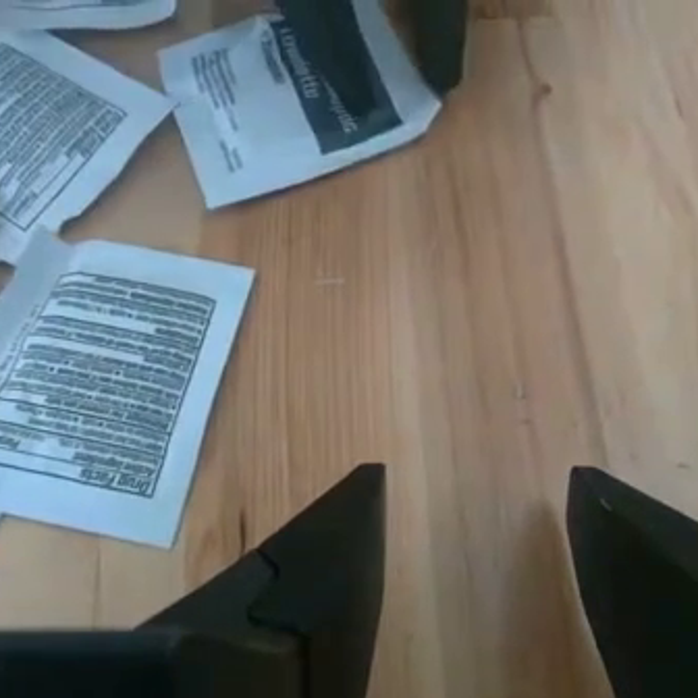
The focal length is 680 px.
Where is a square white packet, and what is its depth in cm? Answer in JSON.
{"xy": [65, 433], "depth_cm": 12.6}
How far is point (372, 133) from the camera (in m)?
0.15
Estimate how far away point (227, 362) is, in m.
0.13
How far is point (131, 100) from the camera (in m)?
0.16
